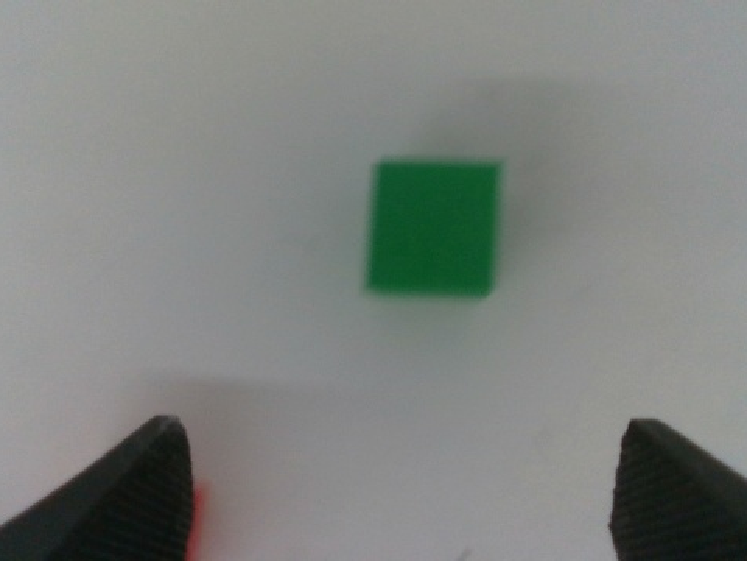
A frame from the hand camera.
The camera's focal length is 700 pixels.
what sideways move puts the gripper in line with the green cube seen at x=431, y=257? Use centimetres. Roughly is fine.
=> 2 cm right
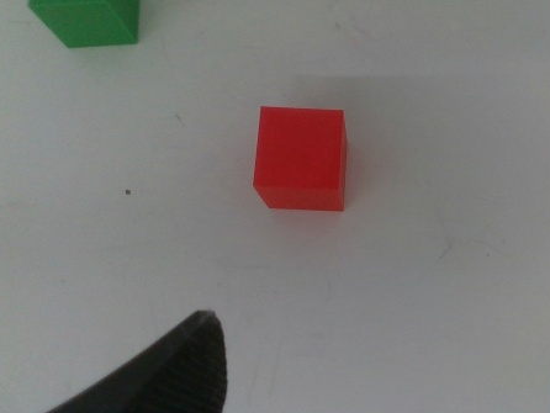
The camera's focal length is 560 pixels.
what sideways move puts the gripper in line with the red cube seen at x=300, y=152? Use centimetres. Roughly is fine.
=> 4 cm left
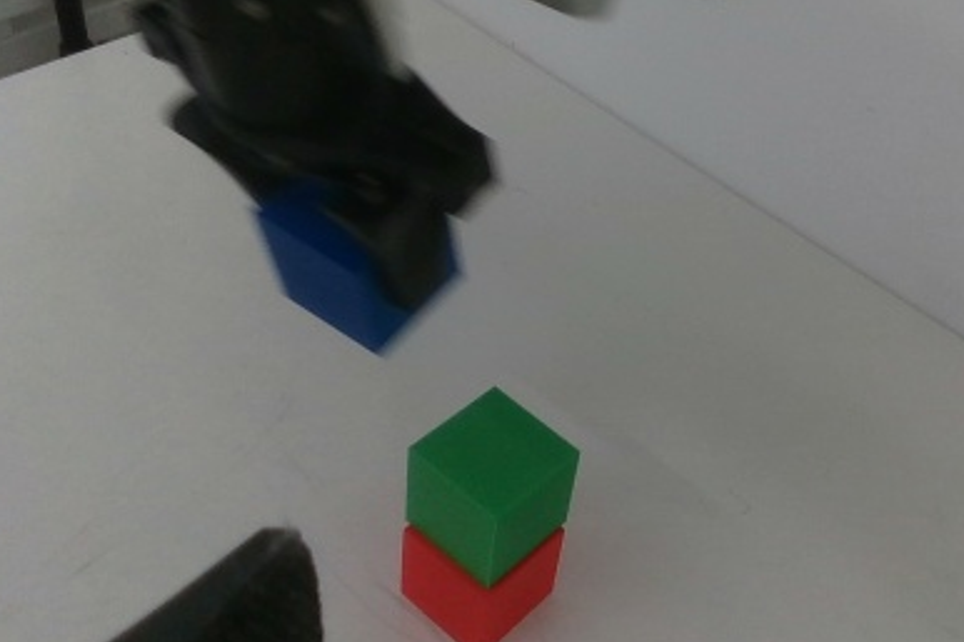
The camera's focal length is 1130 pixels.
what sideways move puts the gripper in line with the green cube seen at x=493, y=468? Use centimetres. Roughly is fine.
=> 5 cm left
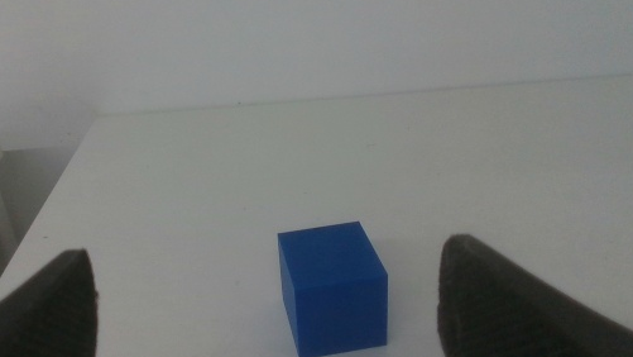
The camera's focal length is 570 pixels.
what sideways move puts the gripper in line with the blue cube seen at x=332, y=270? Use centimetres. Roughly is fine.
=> 4 cm right
